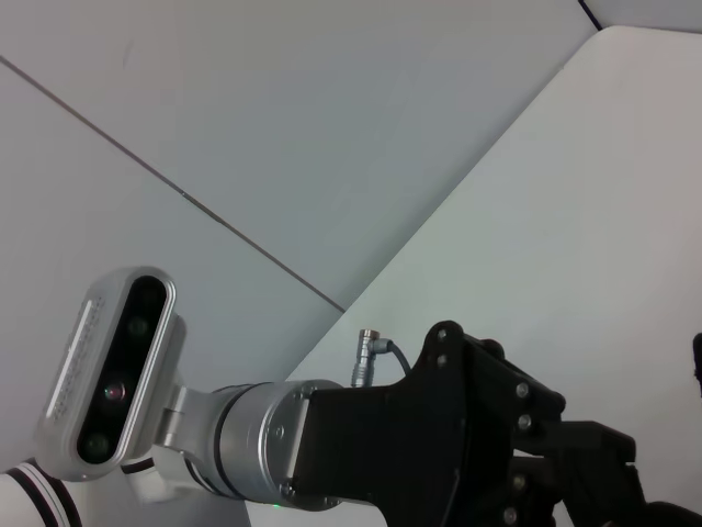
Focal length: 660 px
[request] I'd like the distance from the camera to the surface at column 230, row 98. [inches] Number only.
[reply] 24.4
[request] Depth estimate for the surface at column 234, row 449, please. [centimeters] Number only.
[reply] 30.0
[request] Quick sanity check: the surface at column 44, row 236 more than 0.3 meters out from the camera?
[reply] yes
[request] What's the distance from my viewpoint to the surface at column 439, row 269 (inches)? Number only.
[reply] 25.4
